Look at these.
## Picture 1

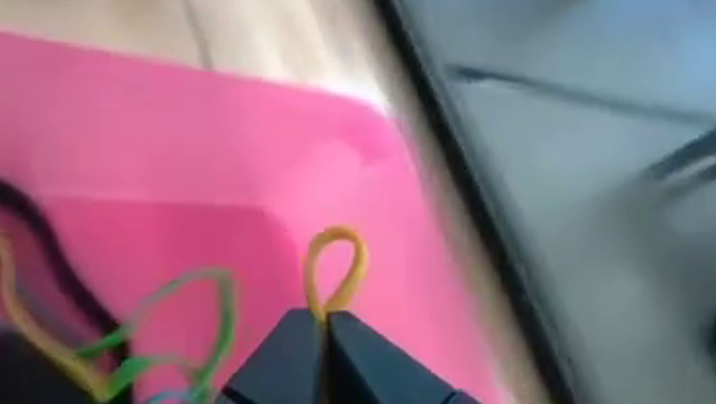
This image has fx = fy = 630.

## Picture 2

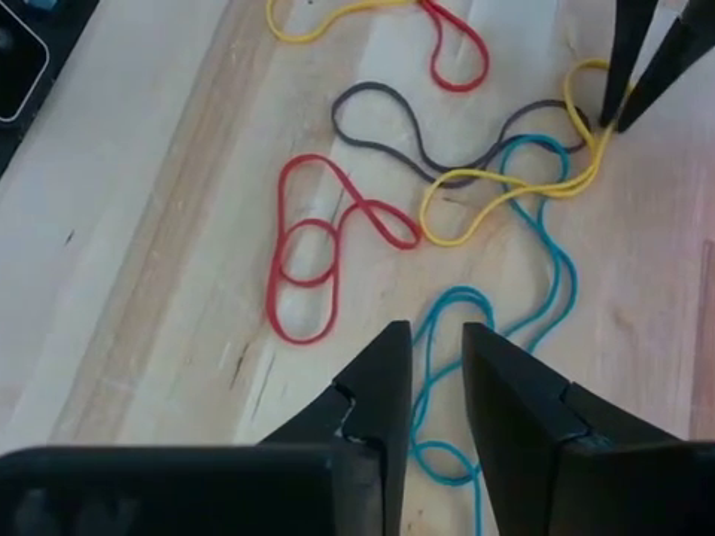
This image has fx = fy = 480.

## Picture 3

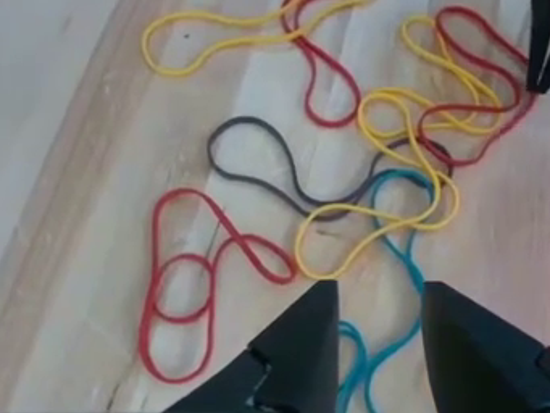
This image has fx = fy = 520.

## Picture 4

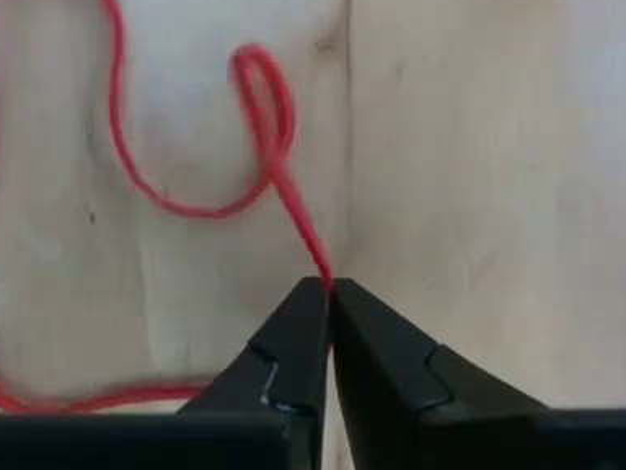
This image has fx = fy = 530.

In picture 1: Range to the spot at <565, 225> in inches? That's 87.6 inches.
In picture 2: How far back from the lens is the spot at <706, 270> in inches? It's about 8.0 inches away.
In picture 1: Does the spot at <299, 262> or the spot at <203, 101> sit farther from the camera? The spot at <299, 262> sits farther back.
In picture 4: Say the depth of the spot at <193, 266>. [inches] Depth: 4.3 inches.
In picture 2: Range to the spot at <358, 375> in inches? About 3.0 inches.
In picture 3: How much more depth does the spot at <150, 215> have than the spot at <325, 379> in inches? by 6.9 inches
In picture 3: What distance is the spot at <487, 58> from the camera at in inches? The camera is 11.5 inches from the spot at <487, 58>.
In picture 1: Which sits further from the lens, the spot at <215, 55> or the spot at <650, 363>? The farther one is the spot at <650, 363>.
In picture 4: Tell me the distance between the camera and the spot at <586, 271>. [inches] Depth: 4.6 inches.
